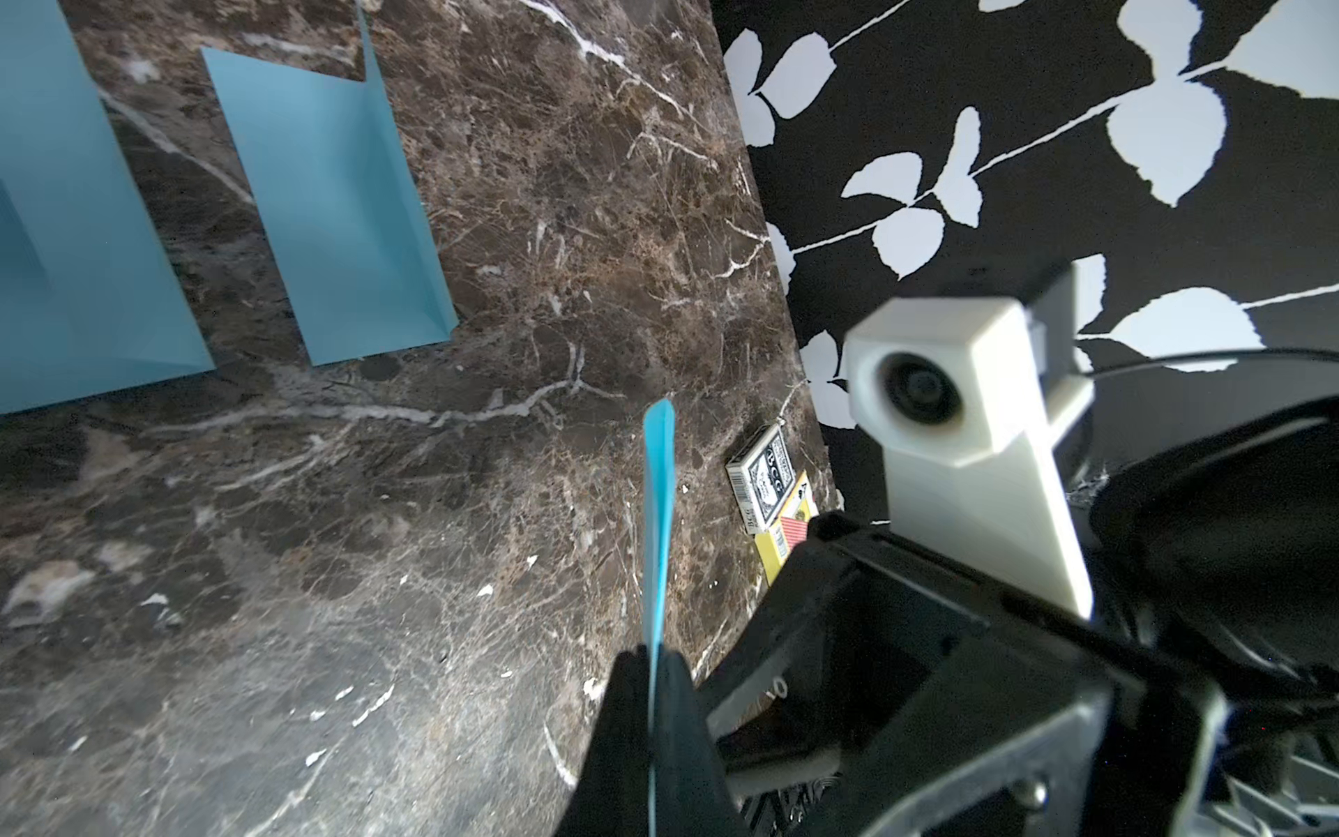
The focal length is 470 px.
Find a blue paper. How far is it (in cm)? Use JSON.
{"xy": [309, 123], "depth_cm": 20.3}
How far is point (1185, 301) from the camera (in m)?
0.47
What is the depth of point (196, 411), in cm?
16.1
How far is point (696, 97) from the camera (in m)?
0.50
